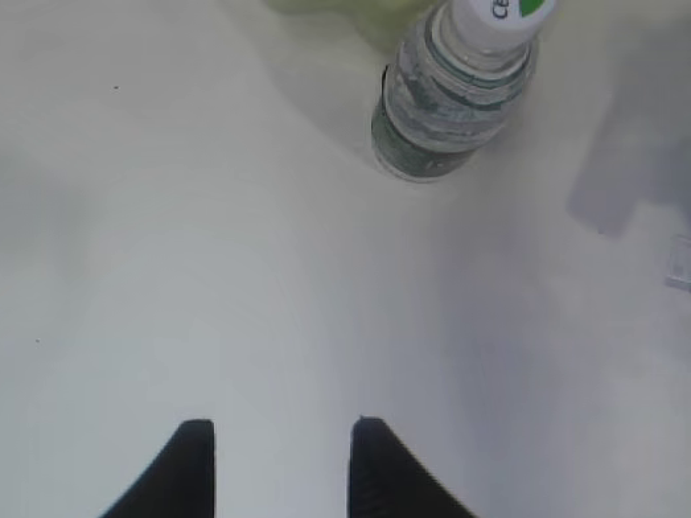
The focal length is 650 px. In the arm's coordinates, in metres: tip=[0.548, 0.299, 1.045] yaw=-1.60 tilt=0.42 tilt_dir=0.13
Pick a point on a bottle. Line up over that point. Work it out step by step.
Bottle: pixel (457, 78)
Spot straight below the gripper: (305, 375)
Gap right in the image ~ 0.059 m
Gap up in the image ~ 0.125 m
Image right, in the arm's axes = (cos(yaw), sin(yaw)) = (cos(-1.60), sin(-1.60)) = (-0.029, -1.000)
Image up, in the arm's axes = (-sin(yaw), cos(yaw)) = (1.000, -0.029)
Move = gap right * image right + gap up * image up = 0.059 * (-0.029, -1.000) + 0.125 * (1.000, -0.029) = (0.123, -0.063) m
Target = tip + move = (0.548, 0.299) + (0.123, -0.063) = (0.671, 0.236) m
Length of the move = sqrt(0.123**2 + (-0.063)**2) = 0.138 m
Lined up to begin with (within 0.02 m)? 0.138 >= 0.02, so no
